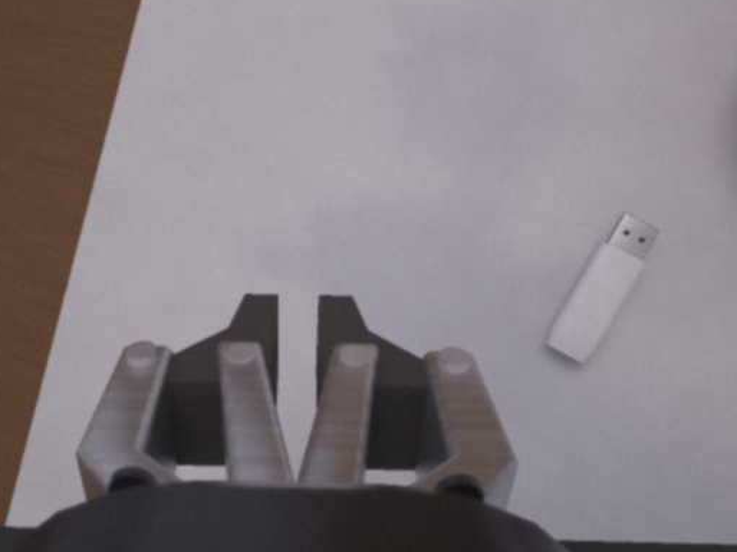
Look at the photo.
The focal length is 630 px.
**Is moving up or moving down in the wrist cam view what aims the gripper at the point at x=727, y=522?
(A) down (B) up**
A

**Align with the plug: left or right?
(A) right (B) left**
A

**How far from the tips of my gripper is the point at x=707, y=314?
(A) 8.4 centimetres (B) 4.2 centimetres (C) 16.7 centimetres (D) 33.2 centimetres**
C

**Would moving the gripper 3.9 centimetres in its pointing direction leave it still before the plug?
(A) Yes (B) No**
A

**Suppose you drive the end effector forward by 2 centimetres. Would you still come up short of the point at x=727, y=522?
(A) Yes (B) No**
A

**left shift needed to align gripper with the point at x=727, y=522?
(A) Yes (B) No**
B

